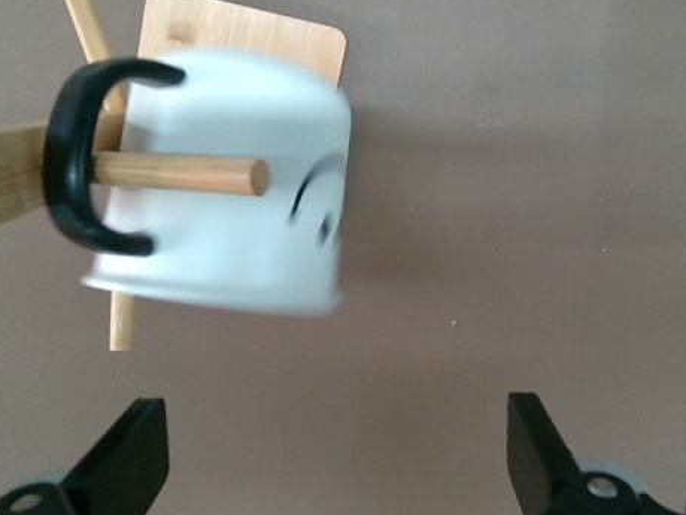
In this camera frame, is the black handle located at (69, 172) above or below where the gripper is pointing, i.e. should it move up or down?
Up
teleop check: sideways distance from claw to the black handle located at (69, 172), in centimetres?
Left by 7.4 cm
Distance of the black handle located at (69, 172) from the lens, in centimetres?
15.8 cm
